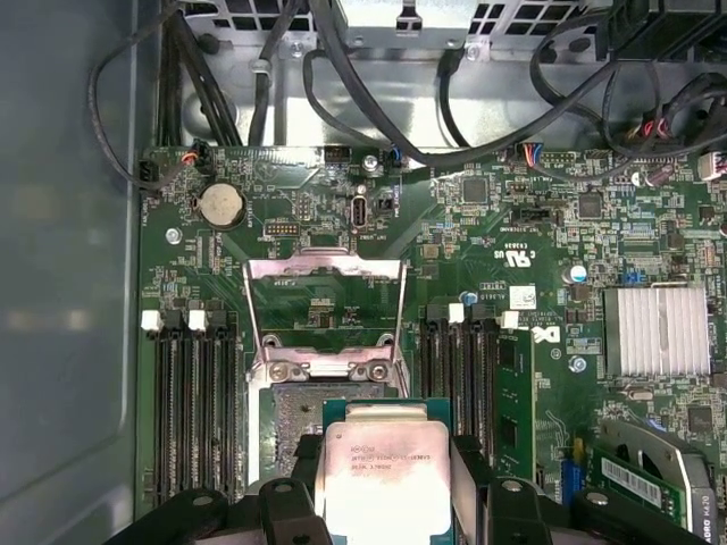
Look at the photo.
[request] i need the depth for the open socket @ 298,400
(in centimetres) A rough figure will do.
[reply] about 21 centimetres
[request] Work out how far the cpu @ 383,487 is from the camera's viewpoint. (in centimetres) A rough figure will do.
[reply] about 15 centimetres
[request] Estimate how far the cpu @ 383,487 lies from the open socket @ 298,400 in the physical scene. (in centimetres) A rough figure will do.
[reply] about 7 centimetres
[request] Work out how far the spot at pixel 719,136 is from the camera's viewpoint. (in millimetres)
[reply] about 222 millimetres
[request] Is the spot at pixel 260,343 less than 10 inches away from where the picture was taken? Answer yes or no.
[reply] yes
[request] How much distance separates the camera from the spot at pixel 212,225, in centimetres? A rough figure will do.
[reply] about 21 centimetres
